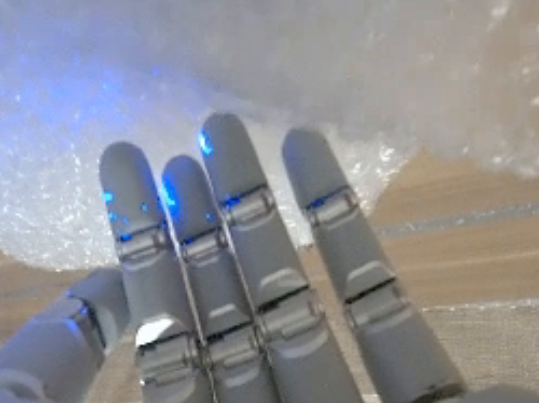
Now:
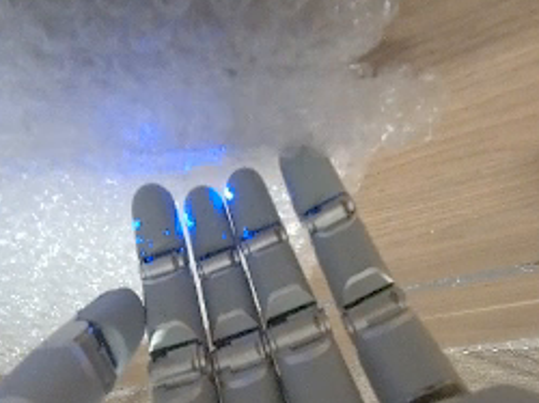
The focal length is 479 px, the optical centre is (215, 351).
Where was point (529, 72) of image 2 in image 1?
out of view
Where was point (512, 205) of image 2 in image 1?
out of view
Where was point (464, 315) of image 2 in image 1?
[532, 270]
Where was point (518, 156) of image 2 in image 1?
out of view
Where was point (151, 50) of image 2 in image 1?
out of view
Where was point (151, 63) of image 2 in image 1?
out of view
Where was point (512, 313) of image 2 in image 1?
out of view
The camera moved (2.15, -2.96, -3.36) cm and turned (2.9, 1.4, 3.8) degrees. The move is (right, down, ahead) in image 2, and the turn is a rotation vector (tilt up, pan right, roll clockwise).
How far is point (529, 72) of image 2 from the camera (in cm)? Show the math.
Same point in image 1: out of view, so can't triangulate
Depth: about 14.8 cm
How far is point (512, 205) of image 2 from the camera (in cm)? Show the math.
Same point in image 1: out of view, so can't triangulate
Depth: about 23.9 cm
